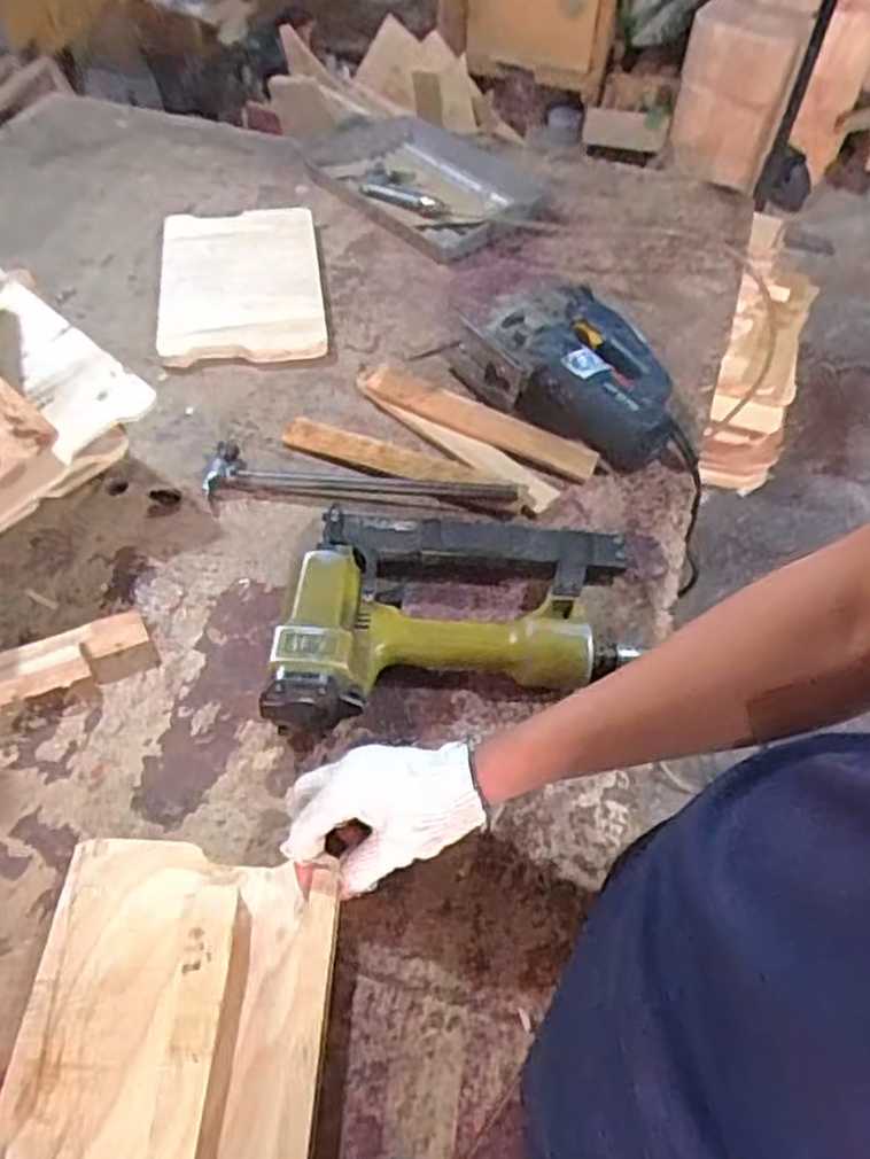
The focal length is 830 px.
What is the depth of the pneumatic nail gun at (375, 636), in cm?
68.7
